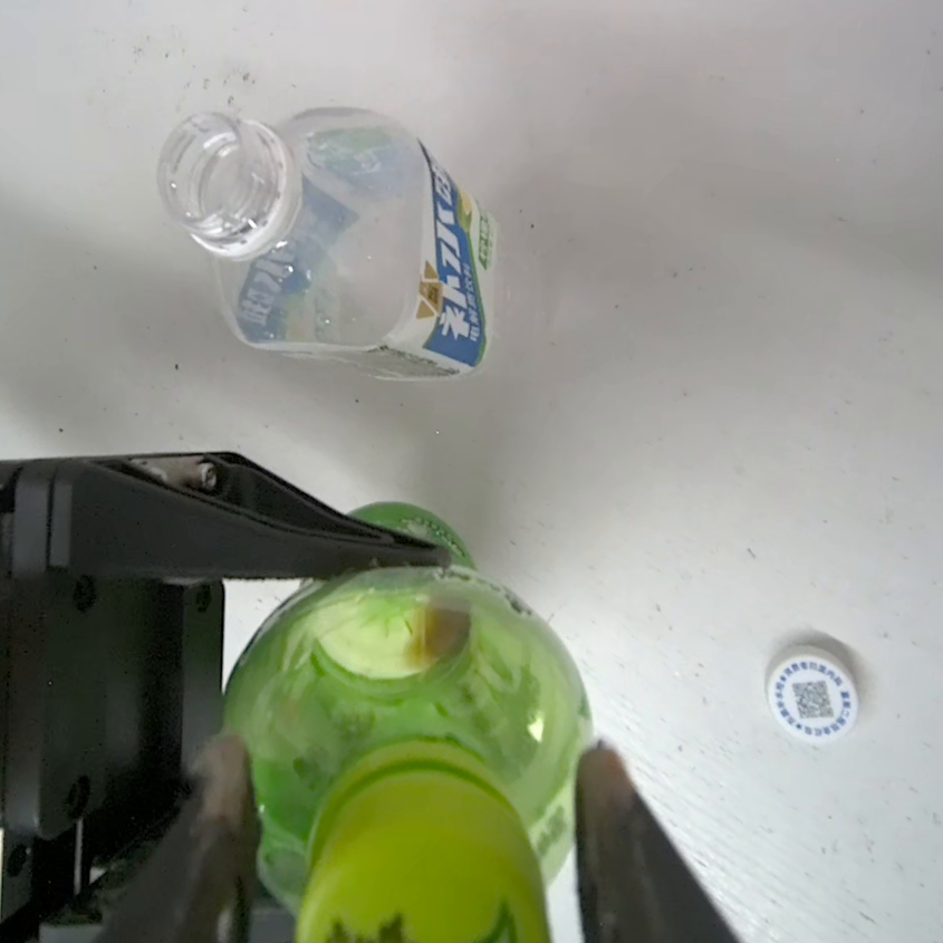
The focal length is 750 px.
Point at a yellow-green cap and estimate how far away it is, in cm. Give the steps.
Location: (425, 905)
Edge pixels: (305, 895), (544, 895)
Size in the image = 544 - 305 = 239 px
True size ≈ 2.4 cm
Depth = focal length · true size / size in the image = 750 · 2.4 / 239 = 7.5 cm
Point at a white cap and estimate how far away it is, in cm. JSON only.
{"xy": [814, 699], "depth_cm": 27.8}
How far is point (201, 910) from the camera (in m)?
0.07
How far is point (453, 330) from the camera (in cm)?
24.0
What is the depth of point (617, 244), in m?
0.33
